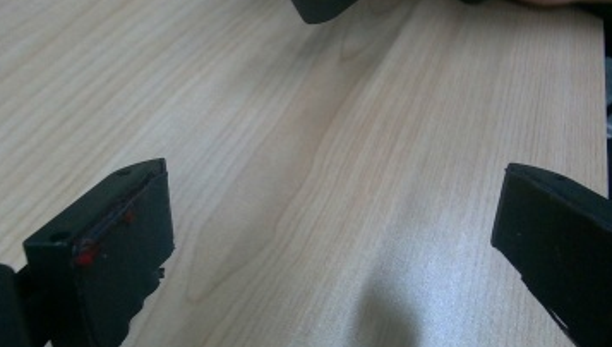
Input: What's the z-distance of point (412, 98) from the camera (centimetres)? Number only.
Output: 17.4
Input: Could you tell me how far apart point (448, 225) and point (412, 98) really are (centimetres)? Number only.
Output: 6.5
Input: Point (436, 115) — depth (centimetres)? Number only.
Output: 16.9
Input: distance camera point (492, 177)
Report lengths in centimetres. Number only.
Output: 15.4
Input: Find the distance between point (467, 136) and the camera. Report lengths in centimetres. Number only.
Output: 16.5
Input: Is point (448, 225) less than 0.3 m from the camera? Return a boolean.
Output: True
